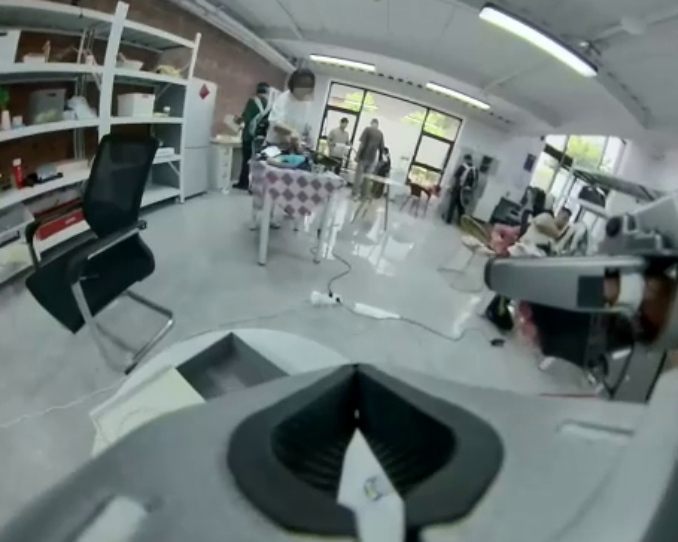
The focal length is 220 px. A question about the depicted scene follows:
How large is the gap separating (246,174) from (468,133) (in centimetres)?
508.9

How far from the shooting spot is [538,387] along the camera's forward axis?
1.27 m

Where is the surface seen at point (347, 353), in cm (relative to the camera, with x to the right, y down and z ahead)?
(5.1, 49.4, 130.1)

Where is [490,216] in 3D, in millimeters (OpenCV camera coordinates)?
(4111, -1430, 5240)

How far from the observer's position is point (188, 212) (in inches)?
90.21

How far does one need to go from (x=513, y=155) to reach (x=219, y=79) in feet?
21.79

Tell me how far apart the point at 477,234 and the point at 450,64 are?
9.525 feet

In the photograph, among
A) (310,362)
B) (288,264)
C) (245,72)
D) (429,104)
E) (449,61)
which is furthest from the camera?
(429,104)

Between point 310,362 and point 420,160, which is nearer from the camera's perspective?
point 310,362

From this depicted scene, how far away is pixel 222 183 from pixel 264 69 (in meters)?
2.82

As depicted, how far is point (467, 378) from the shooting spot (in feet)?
4.24

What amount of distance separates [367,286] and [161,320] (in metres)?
1.52

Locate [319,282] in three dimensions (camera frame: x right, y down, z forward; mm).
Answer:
(-158, 92, 1825)

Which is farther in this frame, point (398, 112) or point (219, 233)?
point (398, 112)

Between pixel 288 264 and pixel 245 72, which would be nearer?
pixel 288 264

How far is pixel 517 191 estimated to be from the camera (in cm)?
479.5

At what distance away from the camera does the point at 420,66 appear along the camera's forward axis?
265.2 centimetres

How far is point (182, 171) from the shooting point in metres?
2.24

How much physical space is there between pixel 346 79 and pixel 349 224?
4.01 m

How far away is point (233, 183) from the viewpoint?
3.49 m

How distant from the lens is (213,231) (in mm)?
2074

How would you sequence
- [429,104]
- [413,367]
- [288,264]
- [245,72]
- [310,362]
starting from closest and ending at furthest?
[310,362] → [413,367] → [288,264] → [245,72] → [429,104]

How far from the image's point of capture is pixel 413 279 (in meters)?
2.25
